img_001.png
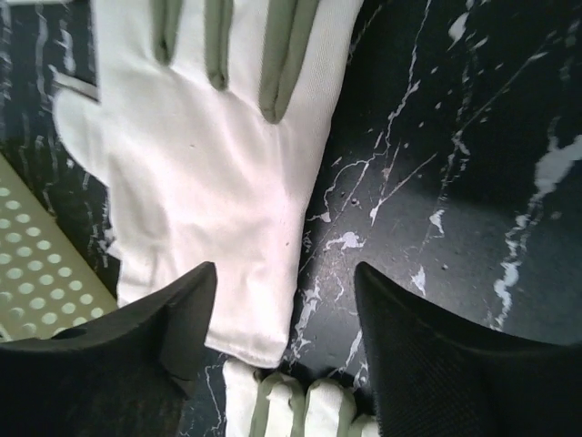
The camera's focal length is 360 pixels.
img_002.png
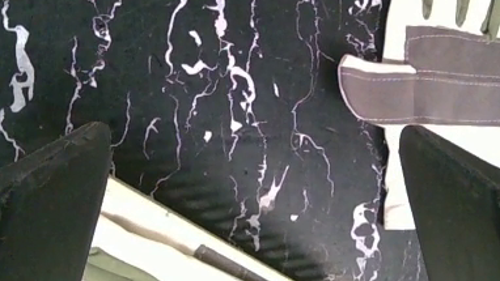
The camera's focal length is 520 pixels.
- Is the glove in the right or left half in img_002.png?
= right
